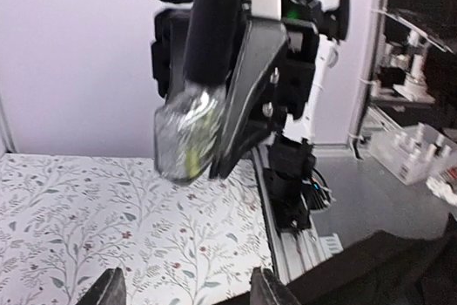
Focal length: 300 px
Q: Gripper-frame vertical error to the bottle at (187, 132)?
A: 1.8 in up
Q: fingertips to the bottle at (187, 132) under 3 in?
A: yes
